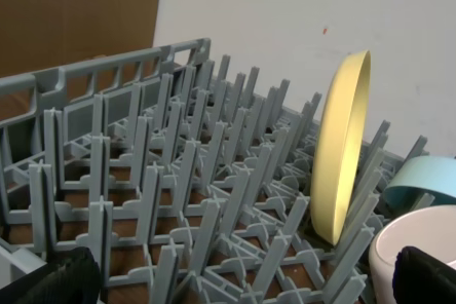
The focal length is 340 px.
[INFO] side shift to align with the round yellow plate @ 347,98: 8 cm right
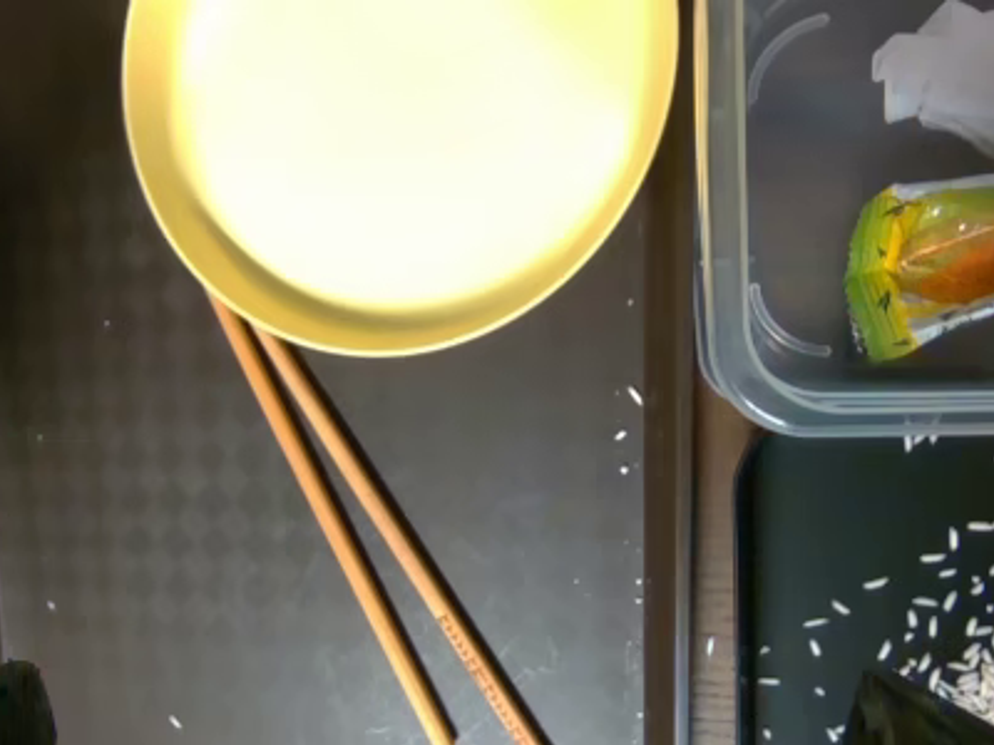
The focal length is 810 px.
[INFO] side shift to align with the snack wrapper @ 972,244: 15 cm right
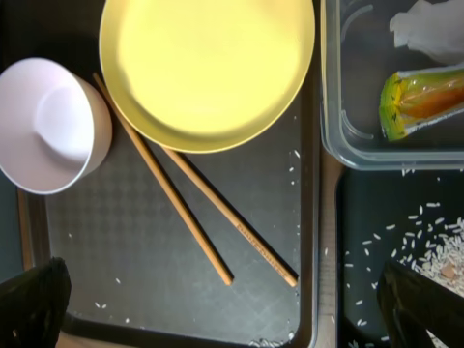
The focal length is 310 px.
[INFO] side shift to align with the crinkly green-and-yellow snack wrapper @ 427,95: 15 cm right
